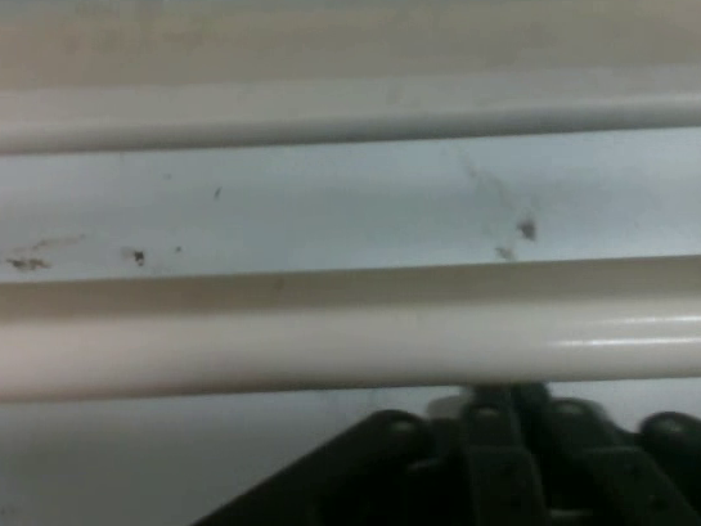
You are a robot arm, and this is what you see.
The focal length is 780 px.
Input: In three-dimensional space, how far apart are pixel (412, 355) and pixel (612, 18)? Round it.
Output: Between pixel (412, 355) and pixel (612, 18), the distance is 6 cm.
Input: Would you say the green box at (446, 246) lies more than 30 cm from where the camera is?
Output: I can't spot any green box.
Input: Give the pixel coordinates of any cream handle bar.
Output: (367, 340)
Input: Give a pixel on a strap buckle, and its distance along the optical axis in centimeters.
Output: This photo doesn't show any strap buckle.
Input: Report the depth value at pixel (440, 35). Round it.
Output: The distance from the camera to pixel (440, 35) comes out to 11 cm.
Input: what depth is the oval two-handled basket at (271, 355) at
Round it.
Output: I don't see an oval two-handled basket.
